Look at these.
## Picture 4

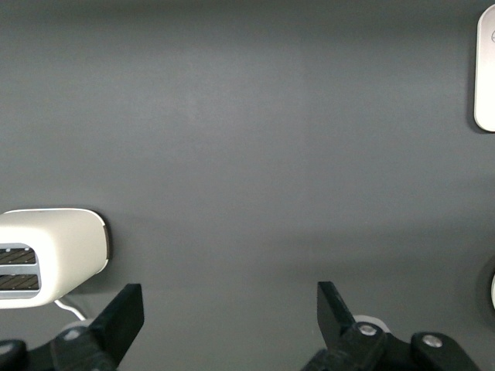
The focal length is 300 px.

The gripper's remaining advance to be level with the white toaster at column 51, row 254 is 27.8 centimeters.
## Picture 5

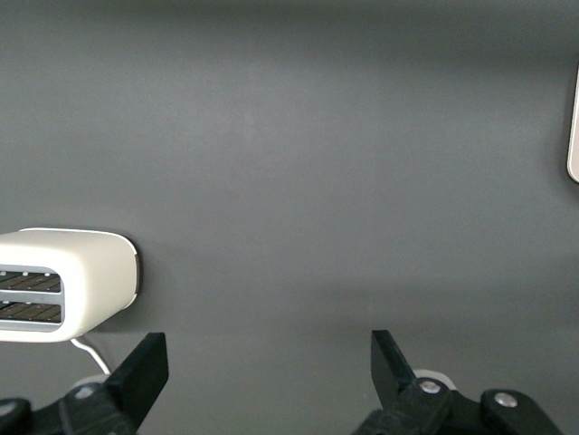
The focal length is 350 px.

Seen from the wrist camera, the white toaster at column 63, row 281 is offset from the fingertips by 28.4 centimeters to the left.
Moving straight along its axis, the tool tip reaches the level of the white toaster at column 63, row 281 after 28.0 centimeters.
